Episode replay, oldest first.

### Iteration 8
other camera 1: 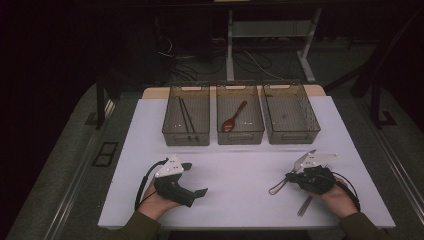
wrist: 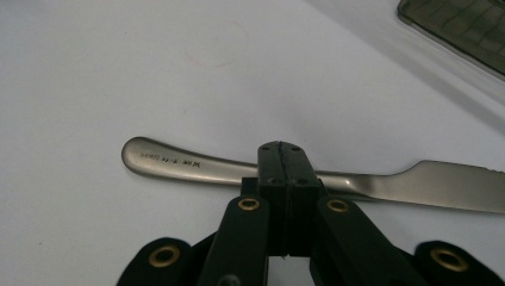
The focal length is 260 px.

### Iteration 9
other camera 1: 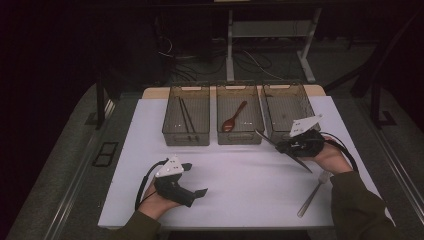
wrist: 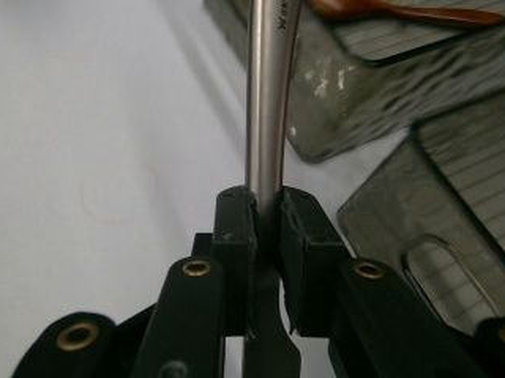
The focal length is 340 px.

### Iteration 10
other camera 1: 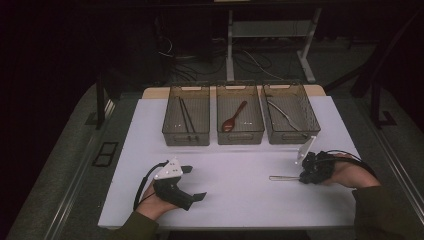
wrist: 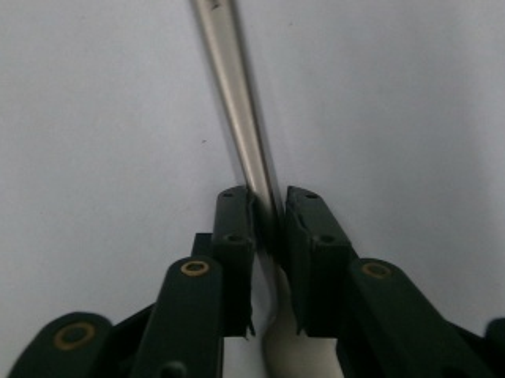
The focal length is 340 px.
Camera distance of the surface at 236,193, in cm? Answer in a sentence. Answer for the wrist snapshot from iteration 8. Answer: The surface at 236,193 sits 9.7 centimetres from the camera.
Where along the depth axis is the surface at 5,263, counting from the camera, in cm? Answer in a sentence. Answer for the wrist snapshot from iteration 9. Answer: The distance between the lens and the surface at 5,263 is 15.1 centimetres.
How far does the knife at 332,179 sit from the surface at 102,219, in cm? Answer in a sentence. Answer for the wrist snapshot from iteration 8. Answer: The vector from the surface at 102,219 to the knife at 332,179 has a length of 9.9 centimetres.
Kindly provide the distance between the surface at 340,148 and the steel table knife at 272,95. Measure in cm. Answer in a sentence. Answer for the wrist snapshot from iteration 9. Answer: The Euclidean distance from the surface at 340,148 to the steel table knife at 272,95 measures 11.7 centimetres.
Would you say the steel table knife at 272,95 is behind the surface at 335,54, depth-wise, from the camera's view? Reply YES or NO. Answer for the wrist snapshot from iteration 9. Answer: NO
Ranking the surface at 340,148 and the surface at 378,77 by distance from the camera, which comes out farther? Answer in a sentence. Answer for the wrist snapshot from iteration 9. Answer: Of the surface at 340,148 and the surface at 378,77, the more remote from the camera is the surface at 340,148.
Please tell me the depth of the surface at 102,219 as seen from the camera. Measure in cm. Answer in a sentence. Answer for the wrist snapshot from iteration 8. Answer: In camera coordinates, the surface at 102,219 has a depth of 11.3 centimetres.
